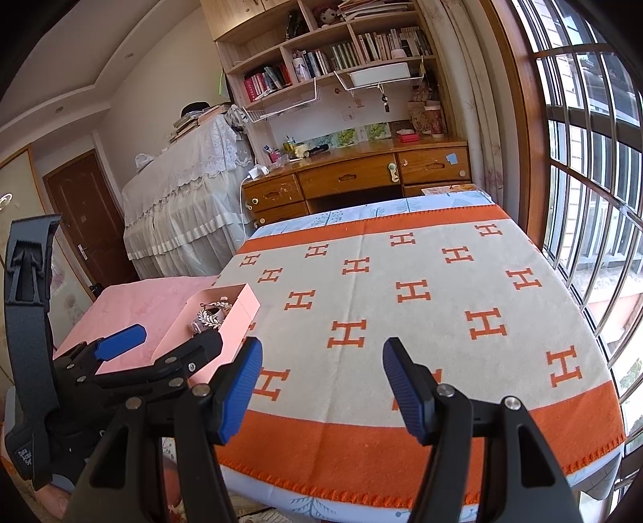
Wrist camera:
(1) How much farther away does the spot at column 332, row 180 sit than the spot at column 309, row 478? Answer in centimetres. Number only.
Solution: 96.3
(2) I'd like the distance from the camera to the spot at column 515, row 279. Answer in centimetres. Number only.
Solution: 27.2
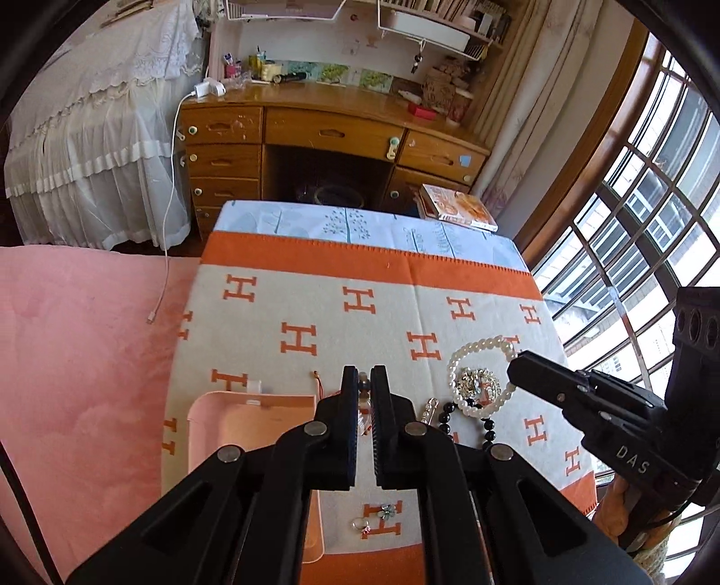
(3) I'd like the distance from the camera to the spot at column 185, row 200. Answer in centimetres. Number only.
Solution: 102.7
